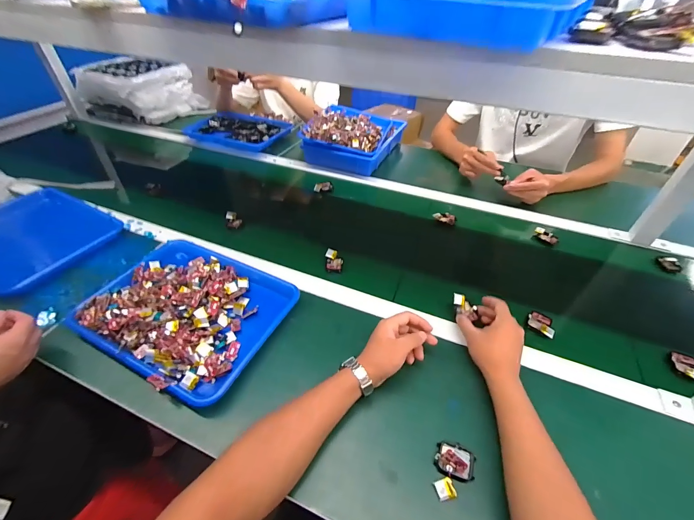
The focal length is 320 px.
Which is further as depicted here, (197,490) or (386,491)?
(386,491)

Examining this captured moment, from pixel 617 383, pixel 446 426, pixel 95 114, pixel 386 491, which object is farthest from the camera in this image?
pixel 95 114

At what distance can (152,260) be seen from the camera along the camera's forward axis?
0.637 meters

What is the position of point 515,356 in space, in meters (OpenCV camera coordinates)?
(0.239, 0.136, 0.451)

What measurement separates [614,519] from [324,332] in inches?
18.10

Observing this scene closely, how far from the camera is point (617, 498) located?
40.2cm

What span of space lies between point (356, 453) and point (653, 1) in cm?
71.7

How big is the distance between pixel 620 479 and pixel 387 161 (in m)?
0.898

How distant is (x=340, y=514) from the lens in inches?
14.66

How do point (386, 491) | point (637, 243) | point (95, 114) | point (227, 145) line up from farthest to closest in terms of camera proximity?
point (95, 114), point (227, 145), point (637, 243), point (386, 491)

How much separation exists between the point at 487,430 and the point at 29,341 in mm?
657

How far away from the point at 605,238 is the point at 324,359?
706 millimetres

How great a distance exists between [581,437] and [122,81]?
1476mm

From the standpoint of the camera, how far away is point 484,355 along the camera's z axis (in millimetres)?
461

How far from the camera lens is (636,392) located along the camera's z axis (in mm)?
476

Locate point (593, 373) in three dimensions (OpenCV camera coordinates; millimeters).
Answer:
(390, 180, 504)

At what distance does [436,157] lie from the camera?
1030 mm

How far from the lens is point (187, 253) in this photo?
2.206 feet

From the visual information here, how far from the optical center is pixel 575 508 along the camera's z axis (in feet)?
0.989

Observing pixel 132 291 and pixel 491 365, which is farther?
pixel 132 291

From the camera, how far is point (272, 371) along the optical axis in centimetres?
53.5

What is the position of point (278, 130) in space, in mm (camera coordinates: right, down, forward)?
(-231, -437, 1076)
